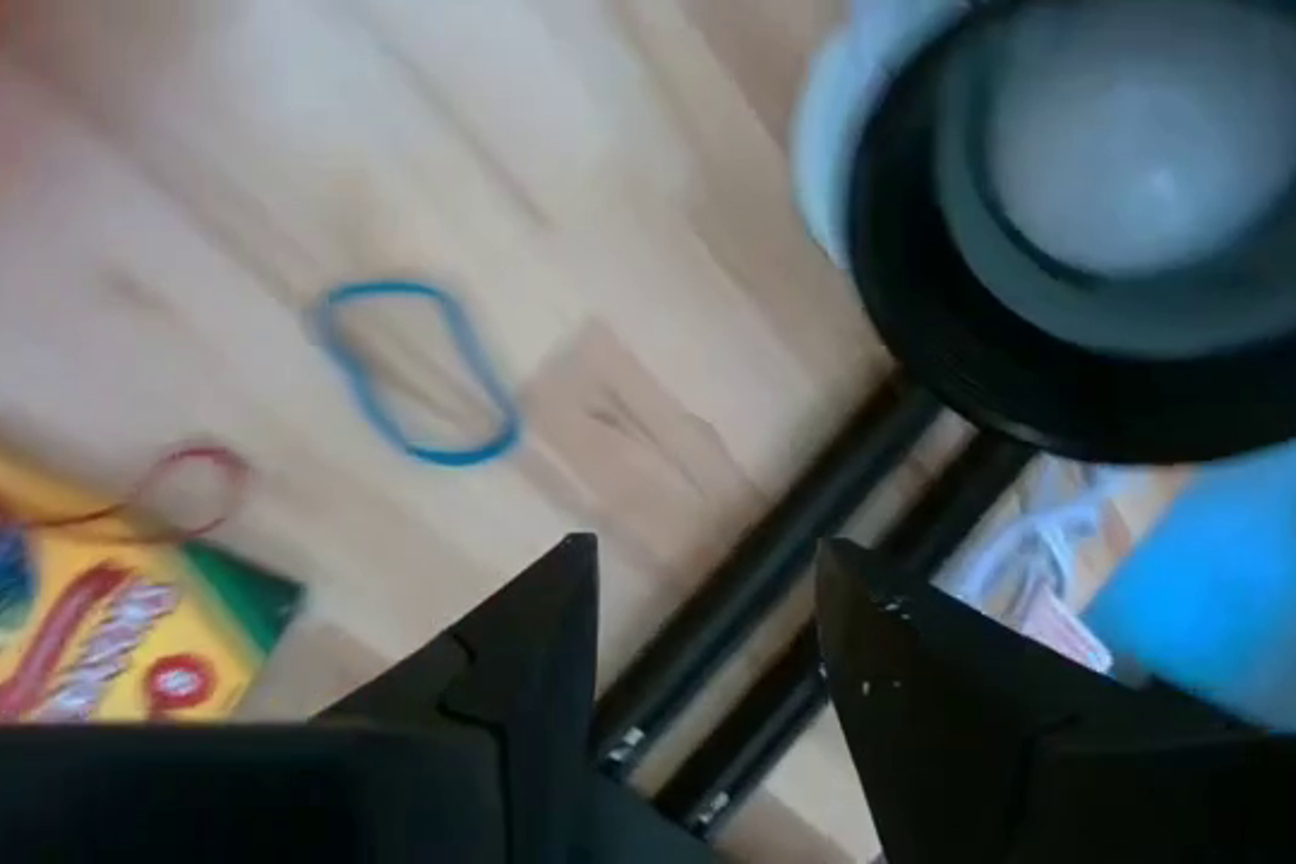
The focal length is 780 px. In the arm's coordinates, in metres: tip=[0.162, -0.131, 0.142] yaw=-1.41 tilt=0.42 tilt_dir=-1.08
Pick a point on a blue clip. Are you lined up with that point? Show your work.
Blue clip: pixel (416, 370)
Where the gripper would land: (477, 389)
Gap right in the image ≈ -0.019 m
Gap up in the image ≈ 0.006 m
Image right, in the arm's axes = (cos(yaw), sin(yaw)) = (cos(-1.41), sin(-1.41)) = (0.160, -0.987)
Image up, in the arm's axes = (-sin(yaw), cos(yaw)) = (0.987, 0.160)
Move = gap right × image right + gap up × image up = -0.019 × (0.160, -0.987) + 0.006 × (0.987, 0.160) = (0.003, 0.020) m
Target = tip + move = (0.162, -0.131) + (0.003, 0.020) = (0.165, -0.111) m
Length of the move = √(0.003² + 0.020²) = 0.02022 m
Lined up (within 0.02 m)? 0.02022 ≥ 0.02, so no
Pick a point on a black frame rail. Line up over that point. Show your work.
Black frame rail: pixel (766, 562)
Where the gripper would land: (477, 389)
Gap right in the image ≈ 0.104 m
Gap up in the image ≈ -0.072 m
Image right, in the arm's axes = (cos(yaw), sin(yaw)) = (cos(-1.41), sin(-1.41)) = (0.160, -0.987)
Image up, in the arm's axes = (-sin(yaw), cos(yaw)) = (0.987, 0.160)
Move = gap right × image right + gap up × image up = 0.104 × (0.160, -0.987) + (-0.072) × (0.987, 0.160) = (-0.054, -0.114) m
Target = tip + move = (0.162, -0.131) + (-0.054, -0.114) = (0.108, -0.245) m
Length of the move = √((-0.054)² + (-0.114)²) = 0.126 m
Lined up to begin with (within 0.02 m)? 0.126 ≥ 0.02, so no
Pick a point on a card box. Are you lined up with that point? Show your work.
Card box: pixel (37, 603)
Where the gripper would land: (477, 389)
Gap right in the image ≈ -0.122 m
Gap up in the image ≈ -0.049 m
Image right, in the arm's axes = (cos(yaw), sin(yaw)) = (cos(-1.41), sin(-1.41)) = (0.160, -0.987)
Image up, in the arm's axes = (-sin(yaw), cos(yaw)) = (0.987, 0.160)
Move = gap right × image right + gap up × image up = -0.122 × (0.160, -0.987) + (-0.049) × (0.987, 0.160) = (-0.068, 0.113) m
Target = tip + move = (0.162, -0.131) + (-0.068, 0.113) = (0.094, -0.018) m
Length of the move = √((-0.068)² + 0.113²) = 0.132 m
Lined up (within 0.02 m)? 0.132 ≥ 0.02, so no
